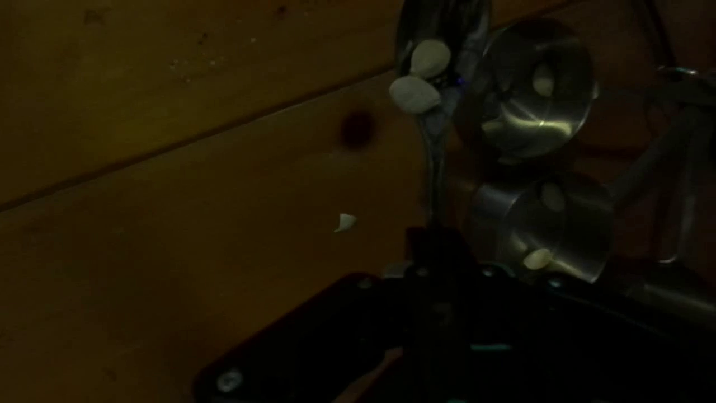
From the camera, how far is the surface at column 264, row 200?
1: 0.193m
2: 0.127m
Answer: 1: 0.193m
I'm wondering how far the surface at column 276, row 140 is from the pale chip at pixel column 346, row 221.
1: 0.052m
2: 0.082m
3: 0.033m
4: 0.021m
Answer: 1: 0.052m
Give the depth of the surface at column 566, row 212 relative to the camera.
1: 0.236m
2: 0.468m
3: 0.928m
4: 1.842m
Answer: 1: 0.236m
